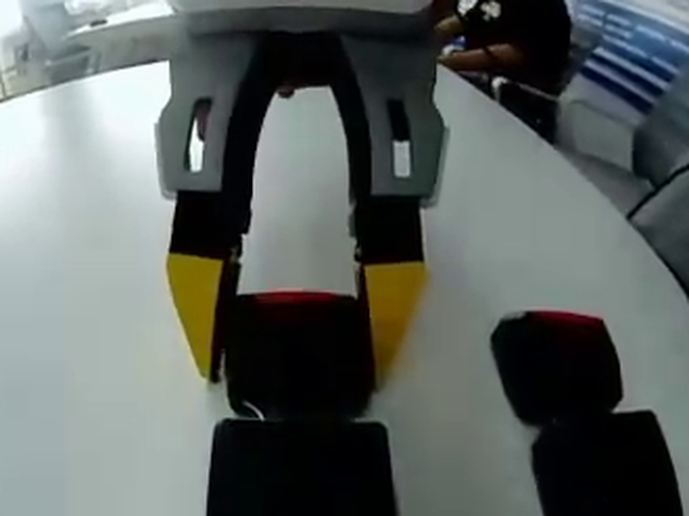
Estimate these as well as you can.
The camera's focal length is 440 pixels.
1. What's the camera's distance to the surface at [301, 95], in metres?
0.464 m
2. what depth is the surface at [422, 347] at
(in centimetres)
19.1 cm
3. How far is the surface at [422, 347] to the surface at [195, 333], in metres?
0.098 m
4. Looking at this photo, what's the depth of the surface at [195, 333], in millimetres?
154 mm
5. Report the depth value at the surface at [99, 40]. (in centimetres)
179.8 cm
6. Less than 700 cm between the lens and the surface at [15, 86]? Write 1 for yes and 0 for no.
1
